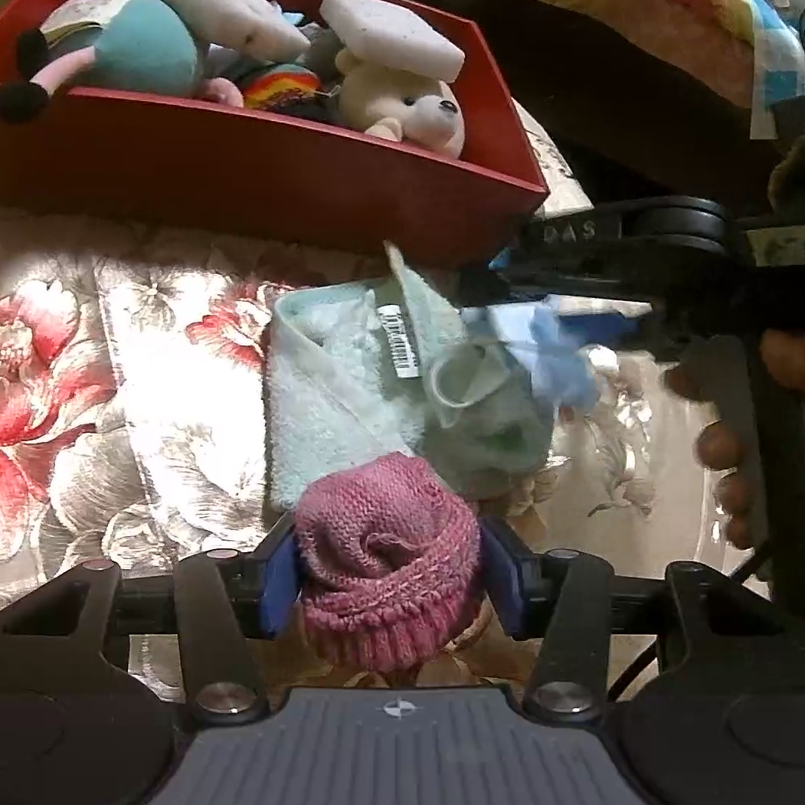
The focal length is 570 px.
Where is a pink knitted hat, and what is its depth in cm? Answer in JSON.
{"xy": [389, 544], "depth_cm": 12.3}
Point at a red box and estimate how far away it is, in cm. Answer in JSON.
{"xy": [176, 161], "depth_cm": 21.5}
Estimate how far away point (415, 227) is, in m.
0.274
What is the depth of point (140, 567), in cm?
18.0
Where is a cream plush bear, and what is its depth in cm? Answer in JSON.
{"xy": [384, 103], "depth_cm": 27.1}
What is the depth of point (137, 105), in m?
0.185
